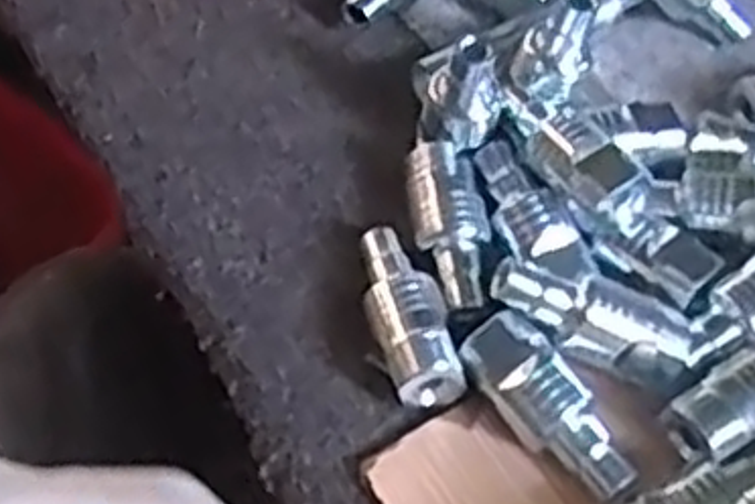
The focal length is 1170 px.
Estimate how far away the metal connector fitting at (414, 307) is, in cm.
32.6
